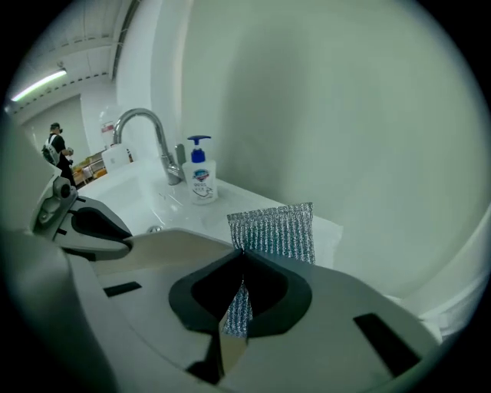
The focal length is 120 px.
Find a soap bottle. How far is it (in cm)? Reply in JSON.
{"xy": [200, 172], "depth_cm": 24.5}
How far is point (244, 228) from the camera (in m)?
0.124
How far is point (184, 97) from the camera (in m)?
0.426
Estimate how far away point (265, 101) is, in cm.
27.5
